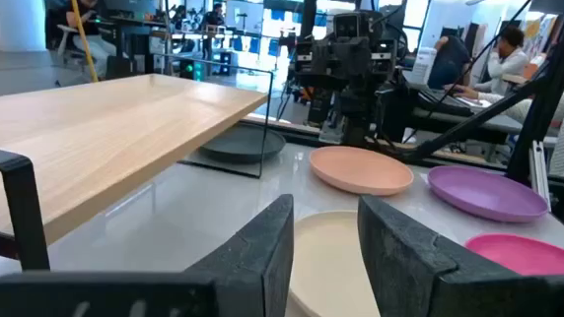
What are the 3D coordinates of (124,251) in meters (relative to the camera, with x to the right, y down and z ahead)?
(-0.174, 0.103, 0.360)

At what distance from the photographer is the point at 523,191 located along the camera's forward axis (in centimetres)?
58.6

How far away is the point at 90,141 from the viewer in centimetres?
25.3

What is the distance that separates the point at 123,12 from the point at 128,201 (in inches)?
154.63

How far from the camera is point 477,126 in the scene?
0.728m

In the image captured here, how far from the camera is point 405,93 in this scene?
1.004 m

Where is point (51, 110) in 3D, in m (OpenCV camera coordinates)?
(-0.212, -0.044, 0.302)

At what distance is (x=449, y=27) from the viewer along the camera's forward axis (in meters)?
3.964

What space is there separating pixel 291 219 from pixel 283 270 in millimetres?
15

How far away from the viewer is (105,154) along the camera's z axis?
237 millimetres

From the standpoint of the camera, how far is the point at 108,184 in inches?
7.64

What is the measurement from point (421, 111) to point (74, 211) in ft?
3.379

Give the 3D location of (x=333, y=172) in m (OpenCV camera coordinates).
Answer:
(0.100, 0.027, 0.609)

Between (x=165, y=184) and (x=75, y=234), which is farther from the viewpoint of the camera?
(x=165, y=184)

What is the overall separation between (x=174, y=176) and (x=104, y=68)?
375.1 centimetres

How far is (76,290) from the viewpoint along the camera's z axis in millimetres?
36

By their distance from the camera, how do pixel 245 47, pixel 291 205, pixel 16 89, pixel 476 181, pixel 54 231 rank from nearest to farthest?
pixel 291 205 → pixel 54 231 → pixel 476 181 → pixel 16 89 → pixel 245 47

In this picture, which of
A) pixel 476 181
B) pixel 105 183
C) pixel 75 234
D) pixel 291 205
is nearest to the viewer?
pixel 291 205

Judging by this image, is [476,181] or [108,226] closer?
[108,226]

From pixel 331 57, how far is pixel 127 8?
3908 millimetres

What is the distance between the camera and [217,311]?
1.49 inches

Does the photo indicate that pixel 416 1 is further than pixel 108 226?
Yes

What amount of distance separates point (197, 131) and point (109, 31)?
4.036 m
